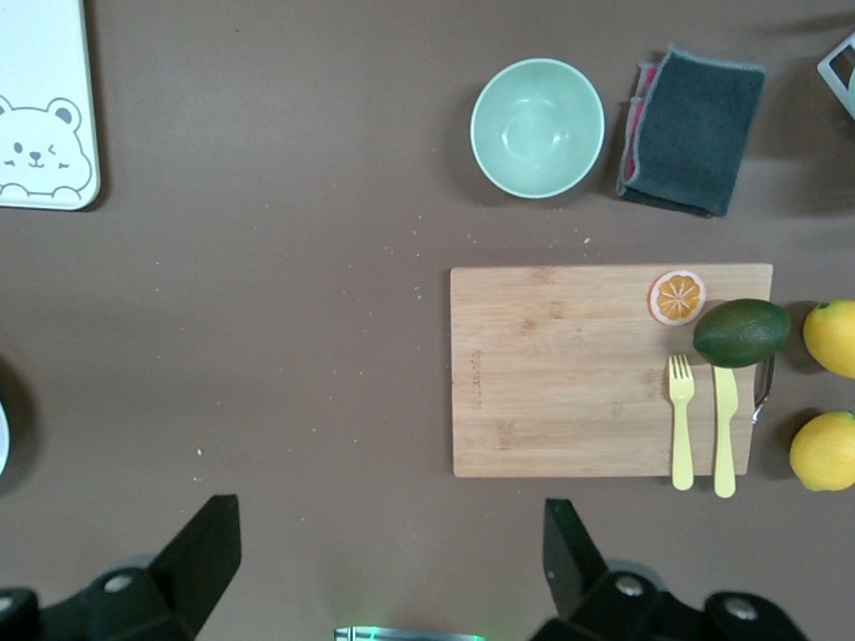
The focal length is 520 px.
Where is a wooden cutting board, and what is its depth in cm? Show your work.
Position in the image: (559, 347)
Opposite edges: (611, 266), (611, 476)
Apparent size = 476 - 266 = 210 px
True size: about 23.6 cm
Distance from the camera = focal length * true size / apparent size = 520 * 23.6 / 210 = 58.4 cm
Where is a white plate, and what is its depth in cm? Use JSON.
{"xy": [48, 150], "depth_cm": 53.5}
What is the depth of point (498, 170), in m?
0.49
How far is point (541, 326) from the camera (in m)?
0.54
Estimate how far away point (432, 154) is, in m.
0.52
